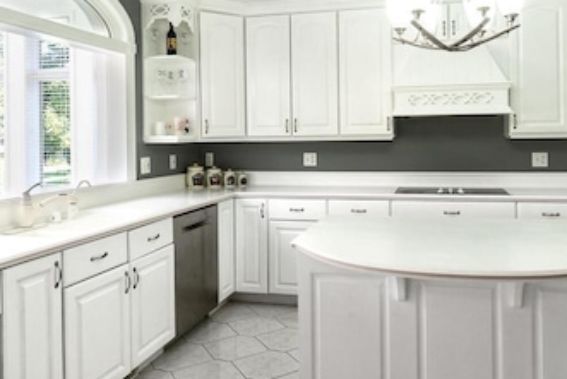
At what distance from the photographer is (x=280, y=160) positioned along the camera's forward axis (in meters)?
4.18

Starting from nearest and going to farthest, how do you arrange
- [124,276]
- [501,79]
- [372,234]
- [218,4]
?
[372,234] < [124,276] < [501,79] < [218,4]

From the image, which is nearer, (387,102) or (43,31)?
(43,31)

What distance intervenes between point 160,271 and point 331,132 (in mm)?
1648

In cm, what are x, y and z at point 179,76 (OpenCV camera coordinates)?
(-80, -90, 380)

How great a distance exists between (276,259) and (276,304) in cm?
41

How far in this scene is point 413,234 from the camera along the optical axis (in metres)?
2.03

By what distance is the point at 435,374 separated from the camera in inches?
72.9

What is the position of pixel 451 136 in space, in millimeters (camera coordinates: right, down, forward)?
(1373, -436, 3678)

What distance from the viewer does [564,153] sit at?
3.43 meters

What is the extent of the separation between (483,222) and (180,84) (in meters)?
2.54

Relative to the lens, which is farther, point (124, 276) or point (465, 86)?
point (465, 86)

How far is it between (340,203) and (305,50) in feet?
4.15

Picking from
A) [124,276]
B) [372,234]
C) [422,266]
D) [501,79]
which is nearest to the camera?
[422,266]

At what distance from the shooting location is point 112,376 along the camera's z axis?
100 inches

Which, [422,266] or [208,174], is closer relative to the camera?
[422,266]

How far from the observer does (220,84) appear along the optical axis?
3.86 metres

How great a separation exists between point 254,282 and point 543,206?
2.21 metres

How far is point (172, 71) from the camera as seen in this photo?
3806 millimetres

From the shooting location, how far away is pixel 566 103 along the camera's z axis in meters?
3.18

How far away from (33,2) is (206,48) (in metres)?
1.17

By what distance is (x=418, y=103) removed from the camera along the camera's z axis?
132 inches

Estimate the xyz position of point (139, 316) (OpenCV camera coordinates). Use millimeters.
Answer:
(-750, 667, 2755)
